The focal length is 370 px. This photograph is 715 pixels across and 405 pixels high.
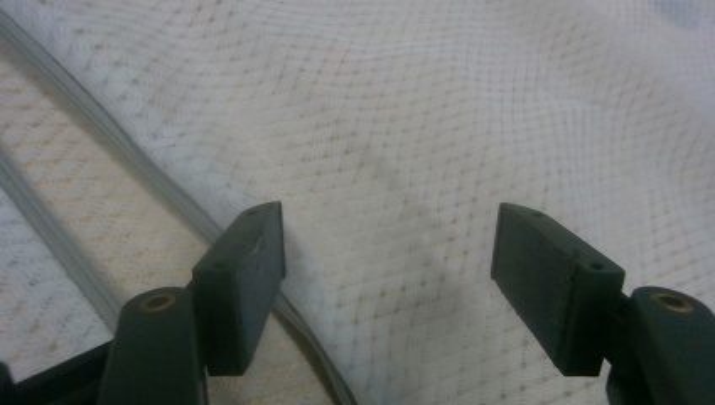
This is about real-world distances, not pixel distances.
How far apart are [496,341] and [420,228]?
0.046m

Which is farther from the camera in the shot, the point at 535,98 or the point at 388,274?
the point at 535,98

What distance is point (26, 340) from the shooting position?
0.090m

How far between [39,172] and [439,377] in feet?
0.441

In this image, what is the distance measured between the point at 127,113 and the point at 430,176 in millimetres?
108

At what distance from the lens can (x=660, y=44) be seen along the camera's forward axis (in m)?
0.217

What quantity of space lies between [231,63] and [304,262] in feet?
0.277

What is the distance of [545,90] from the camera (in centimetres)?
18.3

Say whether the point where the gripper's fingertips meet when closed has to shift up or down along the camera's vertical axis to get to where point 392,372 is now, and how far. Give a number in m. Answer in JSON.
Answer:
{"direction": "down", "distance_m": 0.046}

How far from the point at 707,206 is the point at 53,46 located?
280 mm

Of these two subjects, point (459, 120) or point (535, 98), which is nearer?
point (459, 120)

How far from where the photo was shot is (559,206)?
155 mm

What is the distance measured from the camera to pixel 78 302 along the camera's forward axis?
96 mm

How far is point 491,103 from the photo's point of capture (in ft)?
0.546

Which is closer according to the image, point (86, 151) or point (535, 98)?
point (86, 151)

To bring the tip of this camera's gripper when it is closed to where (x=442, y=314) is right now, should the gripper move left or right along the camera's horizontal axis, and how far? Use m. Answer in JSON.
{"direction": "right", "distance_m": 0.020}

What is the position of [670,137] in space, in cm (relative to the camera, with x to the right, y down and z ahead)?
(16.2, -3.3, 18.8)

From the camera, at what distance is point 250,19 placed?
14.6 cm

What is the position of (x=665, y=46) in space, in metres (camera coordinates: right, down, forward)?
(0.184, -0.093, 0.217)

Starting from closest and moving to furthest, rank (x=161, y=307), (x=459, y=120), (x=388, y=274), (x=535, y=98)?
(x=161, y=307), (x=388, y=274), (x=459, y=120), (x=535, y=98)

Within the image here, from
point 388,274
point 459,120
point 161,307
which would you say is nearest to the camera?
point 161,307

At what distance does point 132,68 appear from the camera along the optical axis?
125mm

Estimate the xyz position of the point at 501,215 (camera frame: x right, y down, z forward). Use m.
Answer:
(0.039, 0.004, 0.099)

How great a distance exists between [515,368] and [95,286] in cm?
13.2

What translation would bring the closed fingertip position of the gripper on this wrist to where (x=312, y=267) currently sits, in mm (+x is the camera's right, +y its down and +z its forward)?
(-21, 12, -9)

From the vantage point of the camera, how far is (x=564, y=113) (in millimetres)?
179

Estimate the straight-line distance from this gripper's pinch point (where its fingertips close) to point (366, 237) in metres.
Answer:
0.017
